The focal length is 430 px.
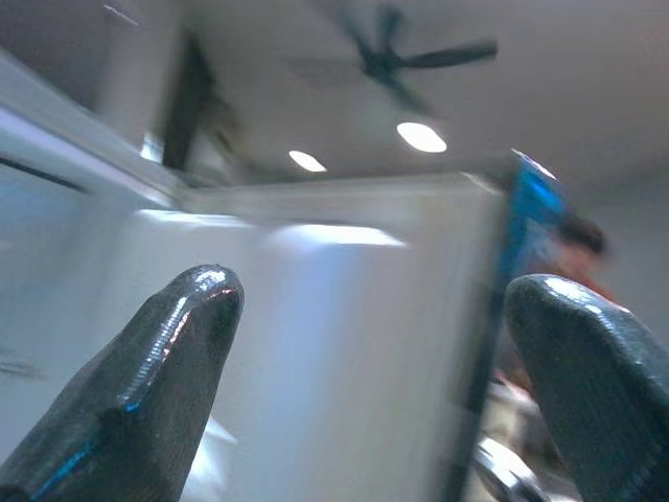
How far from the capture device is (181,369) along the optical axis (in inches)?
2.76

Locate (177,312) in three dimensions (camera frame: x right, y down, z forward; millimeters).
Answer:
(-28, 11, 74)

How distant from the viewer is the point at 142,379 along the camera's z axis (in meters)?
0.06

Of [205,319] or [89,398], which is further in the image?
[205,319]

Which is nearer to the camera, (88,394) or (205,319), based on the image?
(88,394)

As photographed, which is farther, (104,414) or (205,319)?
(205,319)

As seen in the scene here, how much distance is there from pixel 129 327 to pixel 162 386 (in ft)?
0.05

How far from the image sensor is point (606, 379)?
6.7cm

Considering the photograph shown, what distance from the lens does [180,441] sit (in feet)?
0.23

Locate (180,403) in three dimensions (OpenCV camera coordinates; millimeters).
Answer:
(-26, 25, 70)

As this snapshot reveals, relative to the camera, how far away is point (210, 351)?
0.275 feet

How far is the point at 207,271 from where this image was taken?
0.09 metres

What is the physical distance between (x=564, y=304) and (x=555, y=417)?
2.1 centimetres

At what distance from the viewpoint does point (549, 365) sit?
84 mm

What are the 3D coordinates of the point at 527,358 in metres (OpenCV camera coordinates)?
(0.041, 0.023, 0.092)

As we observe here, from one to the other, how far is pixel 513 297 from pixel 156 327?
7.7 centimetres

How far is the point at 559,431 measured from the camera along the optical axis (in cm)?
7.9

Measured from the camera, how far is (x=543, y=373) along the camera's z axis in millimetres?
86
